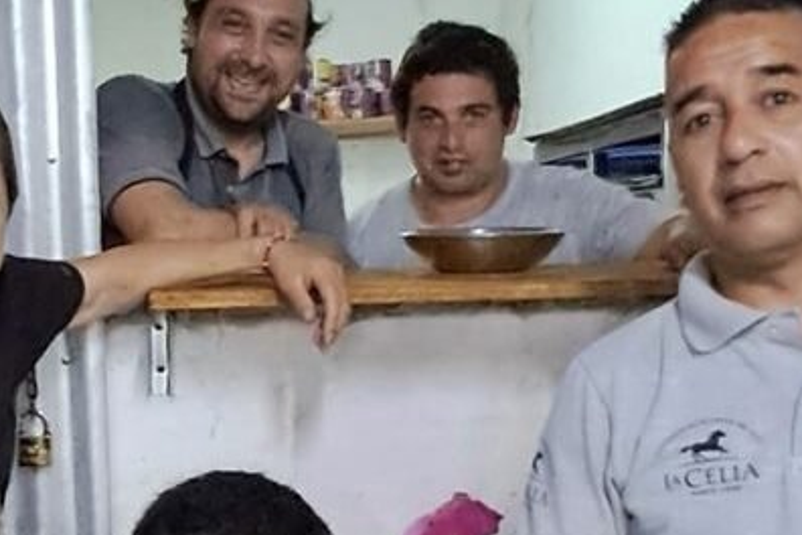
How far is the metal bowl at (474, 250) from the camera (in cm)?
170.8
